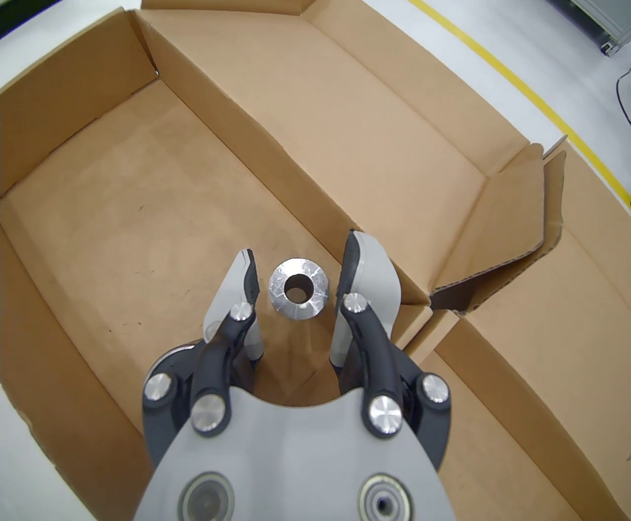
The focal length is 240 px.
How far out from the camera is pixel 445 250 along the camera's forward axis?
6.09 inches

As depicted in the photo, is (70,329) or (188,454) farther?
(70,329)

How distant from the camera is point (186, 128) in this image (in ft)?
0.727

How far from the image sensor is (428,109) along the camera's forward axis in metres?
0.258

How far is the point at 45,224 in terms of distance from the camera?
198 mm

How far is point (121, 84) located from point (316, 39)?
0.211m

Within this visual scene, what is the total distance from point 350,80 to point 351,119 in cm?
8.3

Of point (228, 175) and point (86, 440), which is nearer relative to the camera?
point (86, 440)

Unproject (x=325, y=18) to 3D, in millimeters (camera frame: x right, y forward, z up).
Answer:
(28, 277, 284)

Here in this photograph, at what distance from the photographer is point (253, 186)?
212mm

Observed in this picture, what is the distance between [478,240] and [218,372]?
6.49 inches

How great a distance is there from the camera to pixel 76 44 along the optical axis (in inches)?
6.64

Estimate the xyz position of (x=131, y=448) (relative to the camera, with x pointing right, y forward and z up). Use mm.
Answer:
(-117, 153, -137)

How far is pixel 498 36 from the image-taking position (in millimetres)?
1222

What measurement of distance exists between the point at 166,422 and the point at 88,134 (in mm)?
276

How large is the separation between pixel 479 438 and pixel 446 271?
0.158 meters

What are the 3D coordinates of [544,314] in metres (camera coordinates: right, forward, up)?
(0.173, 0.155, -0.047)

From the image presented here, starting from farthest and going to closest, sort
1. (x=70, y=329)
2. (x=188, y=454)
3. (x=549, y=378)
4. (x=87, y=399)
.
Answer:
(x=70, y=329) → (x=87, y=399) → (x=549, y=378) → (x=188, y=454)

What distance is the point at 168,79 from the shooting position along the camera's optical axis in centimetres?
21.4

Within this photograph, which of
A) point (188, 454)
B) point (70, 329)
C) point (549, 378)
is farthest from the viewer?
point (70, 329)

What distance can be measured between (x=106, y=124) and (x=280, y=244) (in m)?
0.204

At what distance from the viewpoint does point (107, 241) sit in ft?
0.647

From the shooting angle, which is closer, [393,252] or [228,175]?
[393,252]
